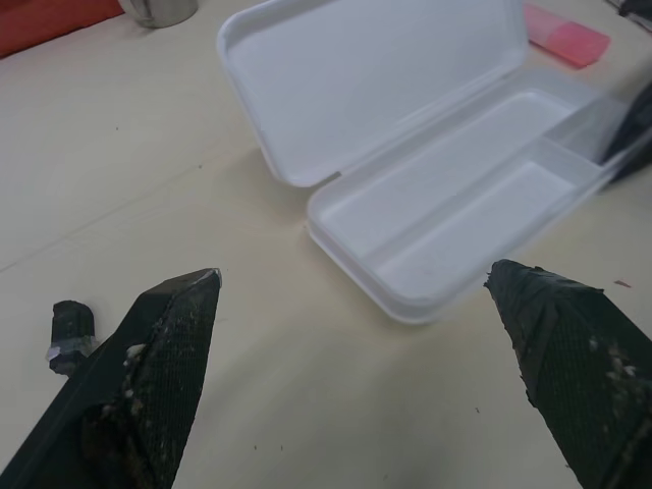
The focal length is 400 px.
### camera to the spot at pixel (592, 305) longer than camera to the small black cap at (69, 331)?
No

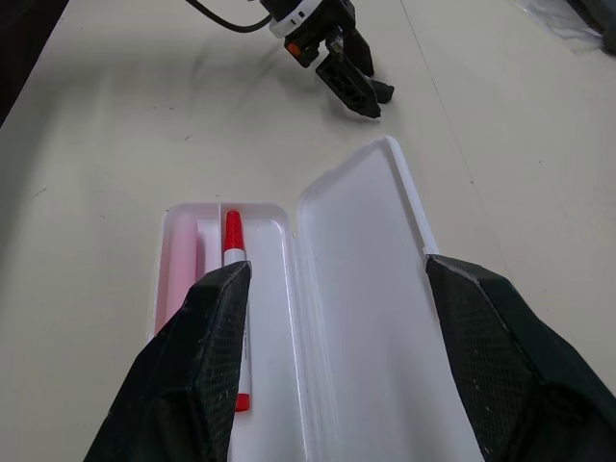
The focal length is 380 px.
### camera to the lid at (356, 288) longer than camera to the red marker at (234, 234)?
No

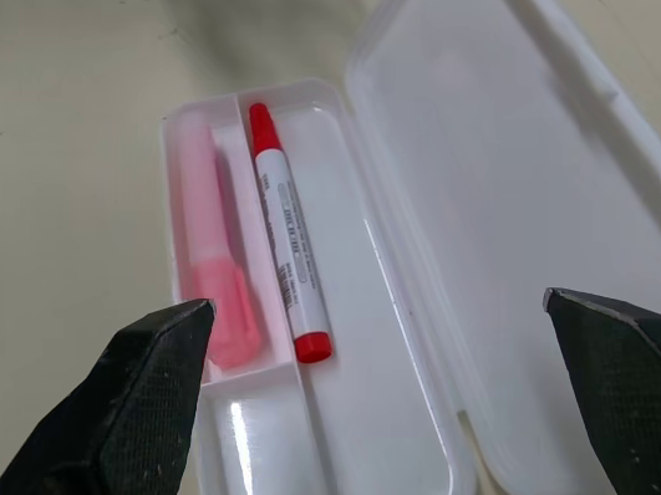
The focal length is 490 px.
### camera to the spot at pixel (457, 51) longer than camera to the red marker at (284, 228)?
No

